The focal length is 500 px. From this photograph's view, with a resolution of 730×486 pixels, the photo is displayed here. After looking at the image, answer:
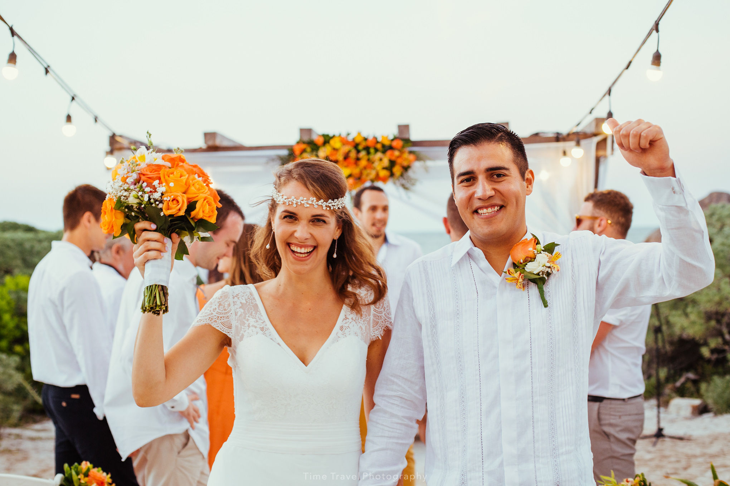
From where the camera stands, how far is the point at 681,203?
1465 mm

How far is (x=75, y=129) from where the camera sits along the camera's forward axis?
4668 mm

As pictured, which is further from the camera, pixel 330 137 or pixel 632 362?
pixel 330 137

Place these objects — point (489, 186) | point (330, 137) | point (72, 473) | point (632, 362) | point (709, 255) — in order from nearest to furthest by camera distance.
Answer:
1. point (709, 255)
2. point (489, 186)
3. point (72, 473)
4. point (632, 362)
5. point (330, 137)

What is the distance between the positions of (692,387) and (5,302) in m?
10.9

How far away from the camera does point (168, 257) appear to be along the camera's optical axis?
6.10ft

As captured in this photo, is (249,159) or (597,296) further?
(249,159)

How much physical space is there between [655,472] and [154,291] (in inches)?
233

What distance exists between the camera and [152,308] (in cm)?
178

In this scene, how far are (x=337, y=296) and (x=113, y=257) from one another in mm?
3042

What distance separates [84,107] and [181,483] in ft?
12.5

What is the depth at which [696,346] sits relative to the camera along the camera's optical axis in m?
8.25

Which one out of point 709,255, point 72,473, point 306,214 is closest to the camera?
point 709,255

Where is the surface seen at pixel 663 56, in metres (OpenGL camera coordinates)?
(3.83, 2.39, -6.44)

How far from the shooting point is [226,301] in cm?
216

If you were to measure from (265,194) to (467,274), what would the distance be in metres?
1.07

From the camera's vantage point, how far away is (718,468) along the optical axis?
5.59 metres

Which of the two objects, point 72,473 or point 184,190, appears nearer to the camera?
point 184,190

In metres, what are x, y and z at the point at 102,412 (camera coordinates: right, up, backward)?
(-1.71, -1.11, -3.28)

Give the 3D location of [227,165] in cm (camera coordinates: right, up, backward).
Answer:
(-166, 94, -607)

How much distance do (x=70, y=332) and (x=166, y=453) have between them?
113 centimetres

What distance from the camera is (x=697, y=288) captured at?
1.52 metres

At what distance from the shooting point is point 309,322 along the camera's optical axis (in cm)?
223
